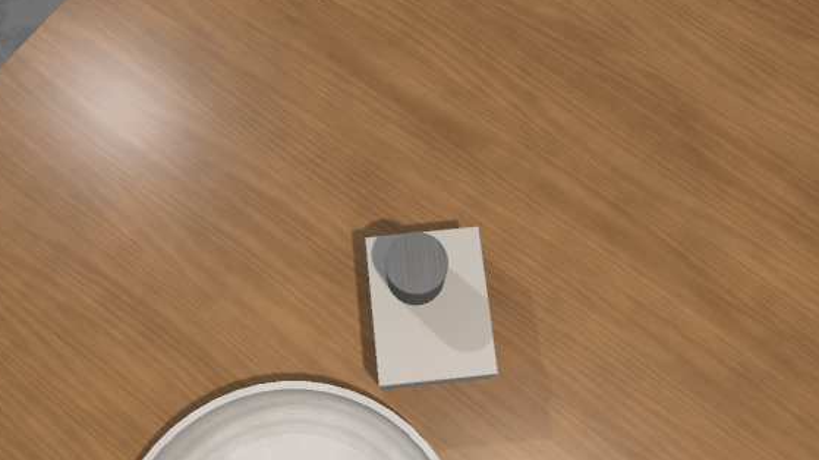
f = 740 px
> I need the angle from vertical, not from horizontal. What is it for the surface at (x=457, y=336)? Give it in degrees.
90
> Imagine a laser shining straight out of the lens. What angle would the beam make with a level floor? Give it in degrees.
76
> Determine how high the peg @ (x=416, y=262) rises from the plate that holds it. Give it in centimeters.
3.8
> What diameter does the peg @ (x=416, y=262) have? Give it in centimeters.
3.3
